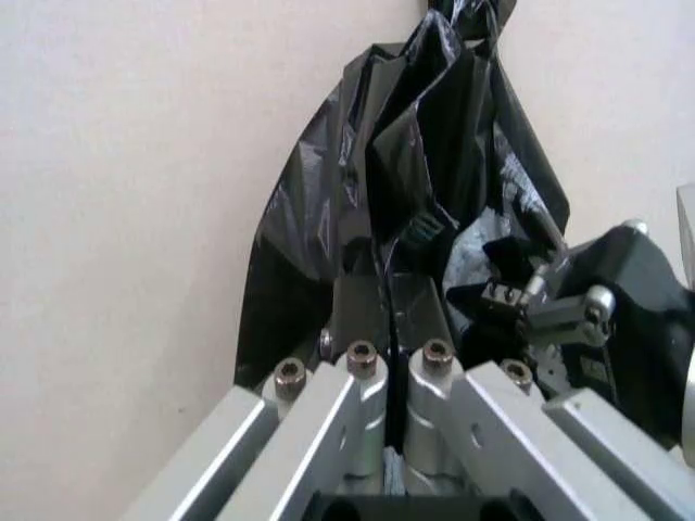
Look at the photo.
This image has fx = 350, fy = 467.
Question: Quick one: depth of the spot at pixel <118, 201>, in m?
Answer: 0.267m.

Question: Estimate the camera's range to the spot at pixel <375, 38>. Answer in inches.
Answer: 10.8in.

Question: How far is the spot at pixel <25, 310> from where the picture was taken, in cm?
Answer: 27.7cm.

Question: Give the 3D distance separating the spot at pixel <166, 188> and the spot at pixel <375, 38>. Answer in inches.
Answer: 7.3in.

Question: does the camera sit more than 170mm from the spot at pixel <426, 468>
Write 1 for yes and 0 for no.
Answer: 0

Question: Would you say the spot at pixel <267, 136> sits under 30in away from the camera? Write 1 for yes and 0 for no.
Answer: 1

